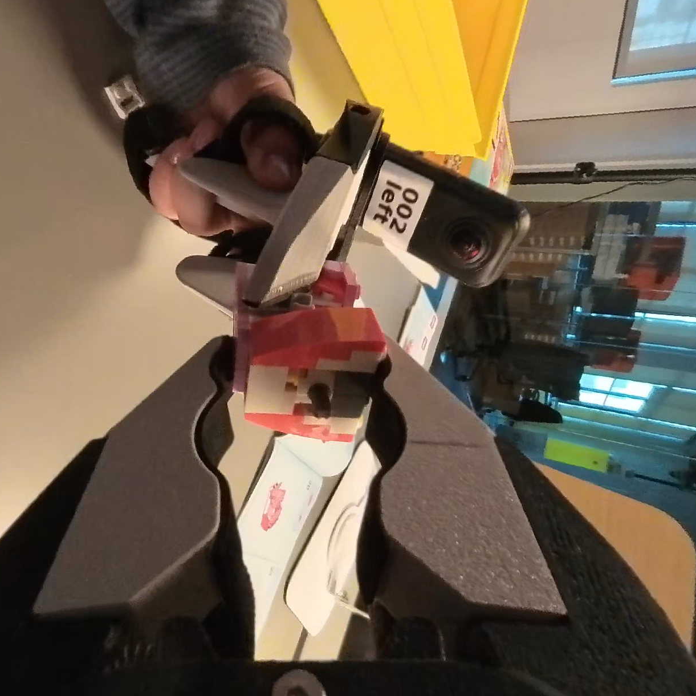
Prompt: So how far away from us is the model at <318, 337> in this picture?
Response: That's 0.113 meters.

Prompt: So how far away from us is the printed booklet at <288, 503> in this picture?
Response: That's 0.447 meters.

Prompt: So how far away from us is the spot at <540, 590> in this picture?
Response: That's 0.066 meters.

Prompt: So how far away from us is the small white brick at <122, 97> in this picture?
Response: That's 0.229 meters.

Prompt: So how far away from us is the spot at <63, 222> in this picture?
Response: That's 0.212 meters.

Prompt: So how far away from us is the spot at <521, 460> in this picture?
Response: That's 0.090 meters.

